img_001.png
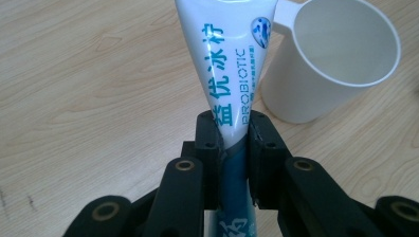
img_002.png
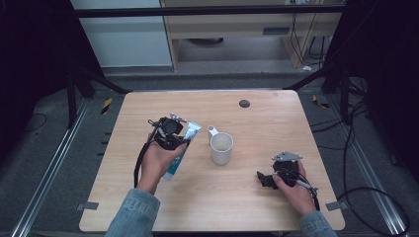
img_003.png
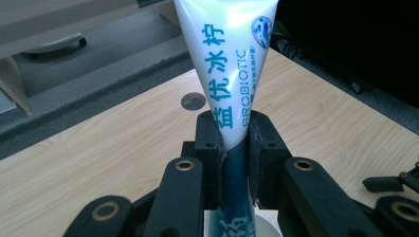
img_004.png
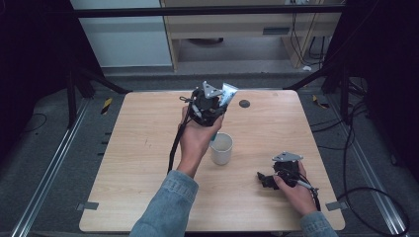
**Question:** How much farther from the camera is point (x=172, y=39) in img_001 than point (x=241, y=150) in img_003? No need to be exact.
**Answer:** 0.17 m.

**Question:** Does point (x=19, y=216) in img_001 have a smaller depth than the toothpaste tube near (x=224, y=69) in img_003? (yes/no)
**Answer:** No.

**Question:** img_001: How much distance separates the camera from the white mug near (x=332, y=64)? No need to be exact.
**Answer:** 0.22 m.

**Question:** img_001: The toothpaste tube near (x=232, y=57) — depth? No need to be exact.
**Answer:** 0.08 m.

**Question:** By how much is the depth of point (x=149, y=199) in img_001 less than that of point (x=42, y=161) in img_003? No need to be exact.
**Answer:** 0.31 m.

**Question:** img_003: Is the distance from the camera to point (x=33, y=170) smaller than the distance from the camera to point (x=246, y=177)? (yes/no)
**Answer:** No.

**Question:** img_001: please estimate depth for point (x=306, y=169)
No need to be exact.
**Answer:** 0.07 m.

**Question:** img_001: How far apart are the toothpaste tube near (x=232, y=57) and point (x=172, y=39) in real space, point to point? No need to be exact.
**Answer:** 0.20 m.

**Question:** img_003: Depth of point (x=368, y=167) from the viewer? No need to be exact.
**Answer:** 0.34 m.

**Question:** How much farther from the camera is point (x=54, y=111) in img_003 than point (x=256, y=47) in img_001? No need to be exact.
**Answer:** 1.22 m.

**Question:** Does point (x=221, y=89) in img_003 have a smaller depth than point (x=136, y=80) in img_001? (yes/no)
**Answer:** Yes.

